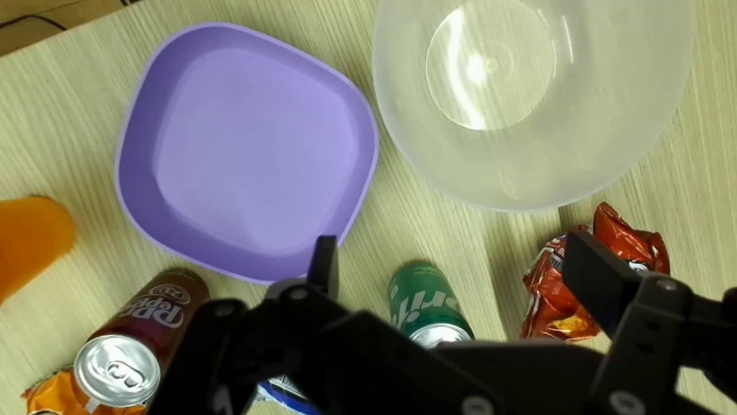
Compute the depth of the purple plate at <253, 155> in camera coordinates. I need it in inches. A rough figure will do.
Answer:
14 inches.
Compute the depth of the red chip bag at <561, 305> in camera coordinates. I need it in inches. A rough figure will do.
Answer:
13 inches.
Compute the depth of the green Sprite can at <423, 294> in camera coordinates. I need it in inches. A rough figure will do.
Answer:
12 inches.
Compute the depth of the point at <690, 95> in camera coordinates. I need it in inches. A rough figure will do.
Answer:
14 inches.
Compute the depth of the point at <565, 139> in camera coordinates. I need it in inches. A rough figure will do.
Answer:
13 inches.
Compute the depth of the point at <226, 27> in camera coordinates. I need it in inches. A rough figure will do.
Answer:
12 inches.
